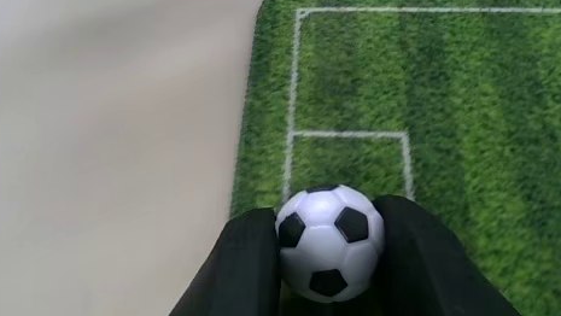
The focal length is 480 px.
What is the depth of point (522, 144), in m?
0.119
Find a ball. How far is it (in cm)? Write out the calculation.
Location: (329, 229)
Opposite edges: (325, 187), (337, 300)
Size in the image = √((337 − 325)² + (300 − 187)²) = 114 px
Real size ≈ 2.0 cm
Distance from the camera = focal length × real size / size in the image = 480 × 2.0 / 114 = 8.4 cm
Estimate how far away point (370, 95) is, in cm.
12.7
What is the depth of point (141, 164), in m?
0.120
